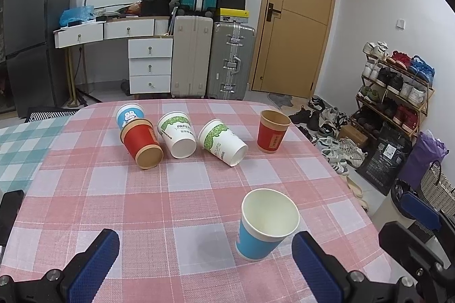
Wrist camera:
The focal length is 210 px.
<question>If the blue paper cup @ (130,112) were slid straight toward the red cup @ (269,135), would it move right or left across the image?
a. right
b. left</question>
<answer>a.</answer>
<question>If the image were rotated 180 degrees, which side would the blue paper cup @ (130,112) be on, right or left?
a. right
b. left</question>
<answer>a.</answer>
